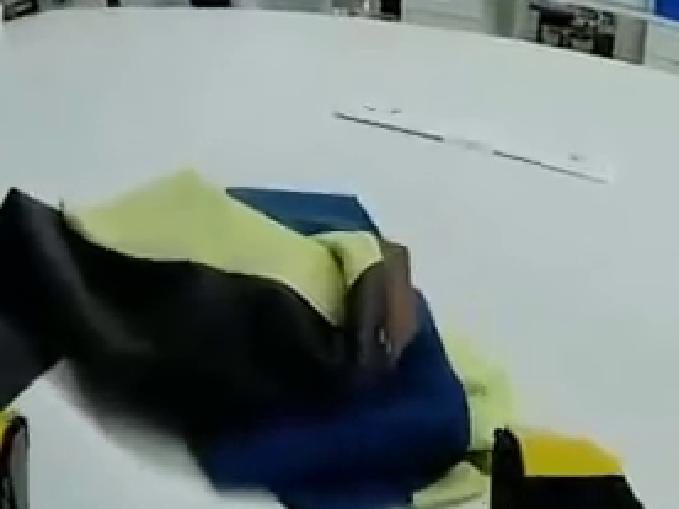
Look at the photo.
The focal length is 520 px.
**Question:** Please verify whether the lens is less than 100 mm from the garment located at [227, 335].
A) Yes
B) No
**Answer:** B

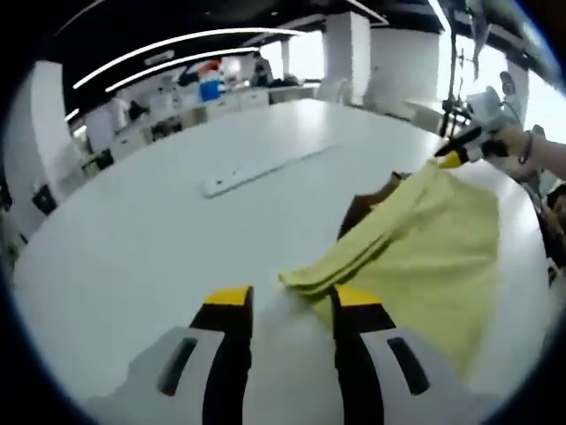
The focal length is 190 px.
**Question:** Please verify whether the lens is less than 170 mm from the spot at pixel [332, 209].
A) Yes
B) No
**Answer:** B

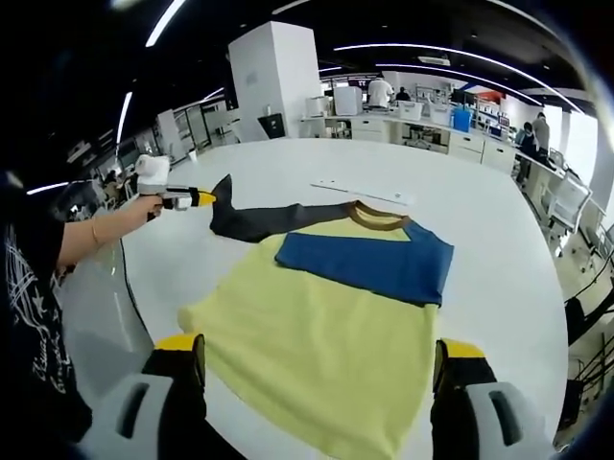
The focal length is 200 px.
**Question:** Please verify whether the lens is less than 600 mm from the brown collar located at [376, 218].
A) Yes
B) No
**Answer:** A

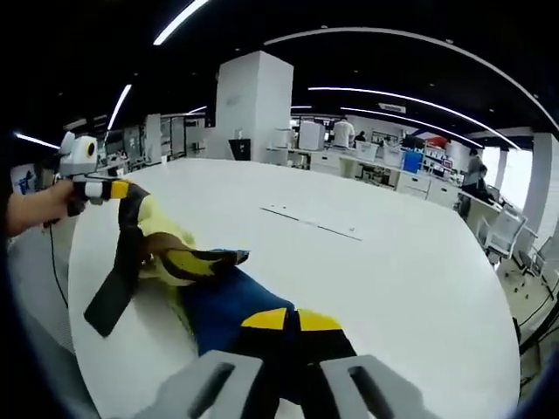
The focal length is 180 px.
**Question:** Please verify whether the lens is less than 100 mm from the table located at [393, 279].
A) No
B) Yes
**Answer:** A

